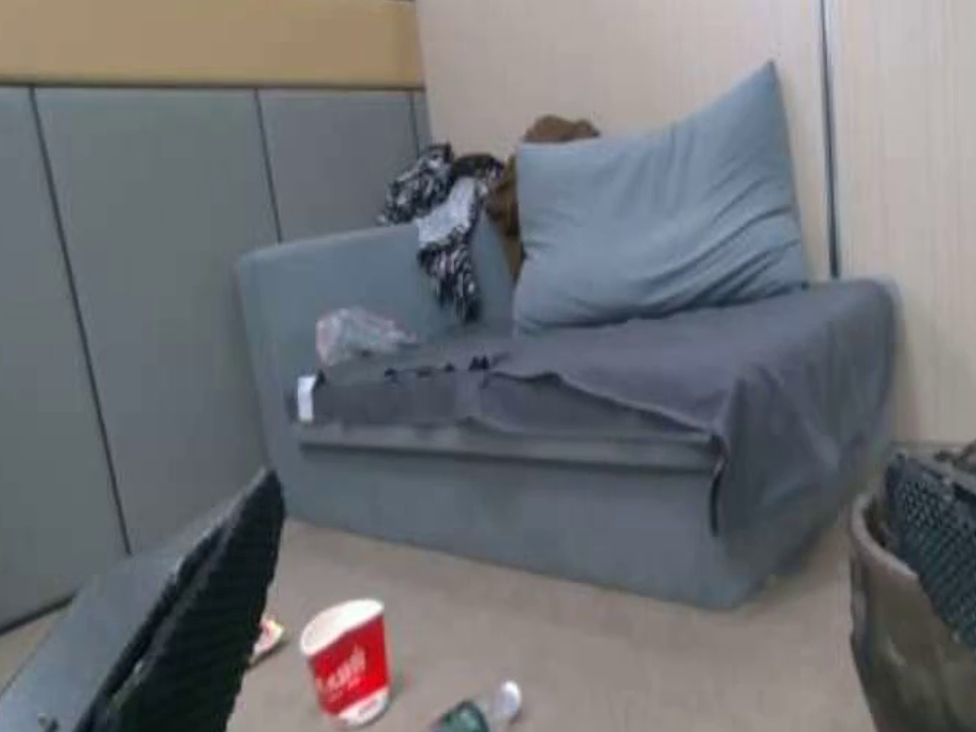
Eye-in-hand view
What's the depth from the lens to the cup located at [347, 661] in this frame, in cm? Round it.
I'd estimate 90 centimeters.
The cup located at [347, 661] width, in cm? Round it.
My estimate is 10 centimeters.
